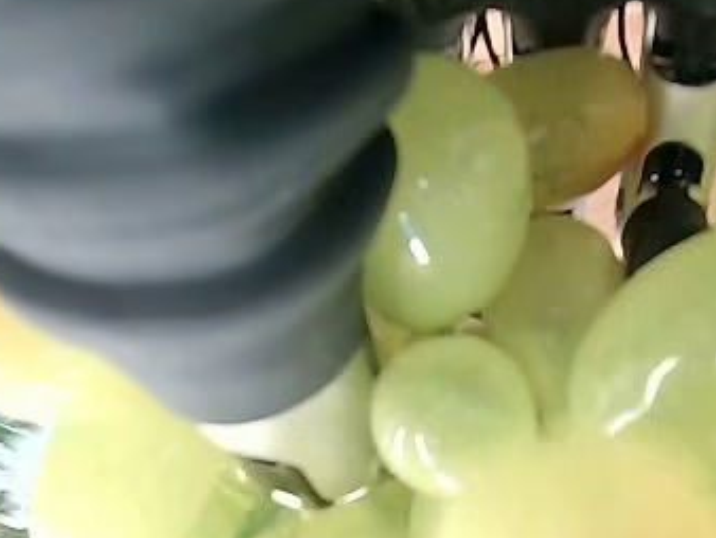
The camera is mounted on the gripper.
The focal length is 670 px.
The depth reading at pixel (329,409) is 0.080 meters.
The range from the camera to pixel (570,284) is 0.097 meters.
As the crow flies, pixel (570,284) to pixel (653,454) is 0.033 meters.
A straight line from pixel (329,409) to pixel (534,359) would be 0.031 meters long.
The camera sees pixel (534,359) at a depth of 0.091 meters.
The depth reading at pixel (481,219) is 0.082 meters.
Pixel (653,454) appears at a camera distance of 0.070 meters.
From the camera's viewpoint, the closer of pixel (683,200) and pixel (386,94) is pixel (386,94).
